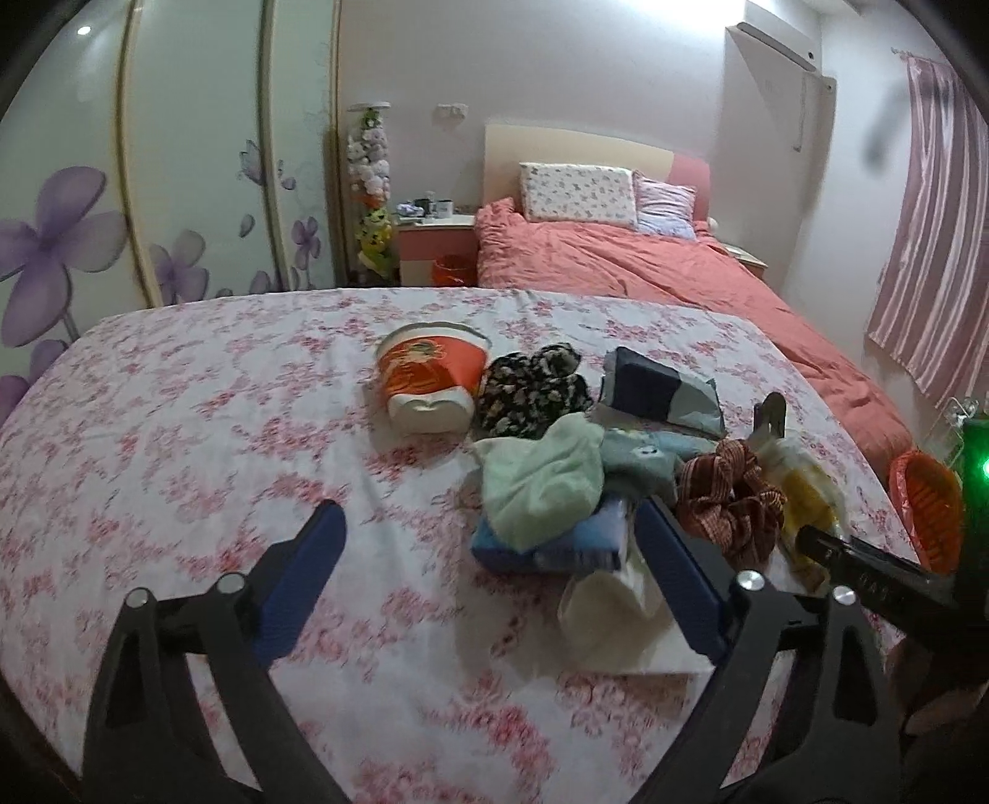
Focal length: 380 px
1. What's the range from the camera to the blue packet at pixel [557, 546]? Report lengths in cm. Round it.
Looks like 16cm.
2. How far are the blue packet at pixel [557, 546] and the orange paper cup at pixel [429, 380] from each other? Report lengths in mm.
~146mm
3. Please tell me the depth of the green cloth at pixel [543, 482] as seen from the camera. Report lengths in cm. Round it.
About 16cm.
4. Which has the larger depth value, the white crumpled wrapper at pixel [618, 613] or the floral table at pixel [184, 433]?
The floral table is further.
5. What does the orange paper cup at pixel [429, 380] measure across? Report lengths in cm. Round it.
Around 8cm across.
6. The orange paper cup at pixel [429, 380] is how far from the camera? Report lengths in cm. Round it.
About 26cm.
